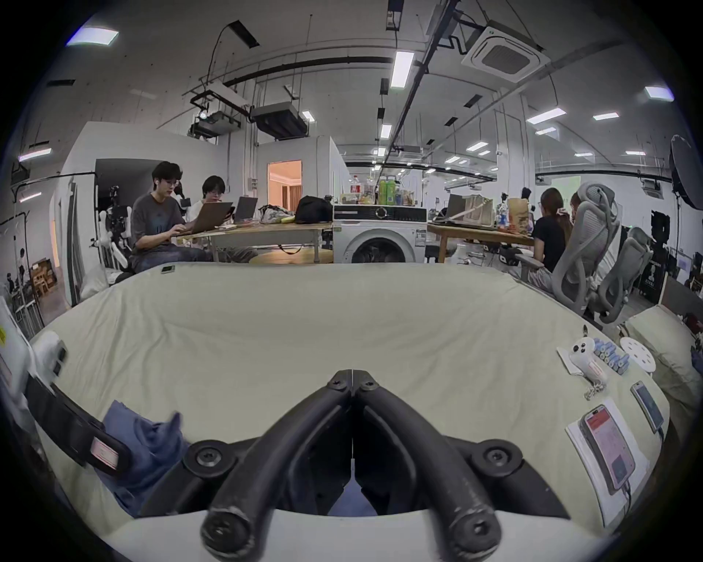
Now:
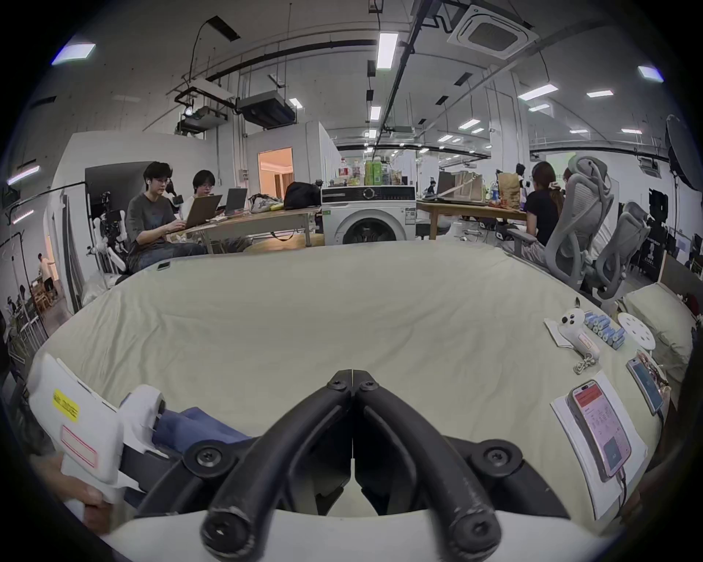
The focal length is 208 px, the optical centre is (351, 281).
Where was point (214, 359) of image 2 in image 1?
[227, 382]
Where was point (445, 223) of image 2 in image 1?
[451, 245]
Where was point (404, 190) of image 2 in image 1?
[416, 211]
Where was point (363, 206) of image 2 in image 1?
[375, 225]
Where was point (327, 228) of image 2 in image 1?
[337, 245]
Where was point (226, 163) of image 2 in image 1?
[236, 171]
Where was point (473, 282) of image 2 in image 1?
[488, 309]
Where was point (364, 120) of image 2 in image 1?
[374, 138]
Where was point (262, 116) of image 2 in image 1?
[275, 126]
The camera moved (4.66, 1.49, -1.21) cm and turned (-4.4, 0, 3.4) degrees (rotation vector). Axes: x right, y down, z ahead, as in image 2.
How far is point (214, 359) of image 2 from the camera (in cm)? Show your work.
In image 1: (227, 382)
Lens distortion: too large to triangulate
Depth ≈ 28.4 cm
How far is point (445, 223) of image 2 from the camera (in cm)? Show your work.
In image 1: (451, 245)
Lens distortion: too large to triangulate
Depth ≈ 194.1 cm
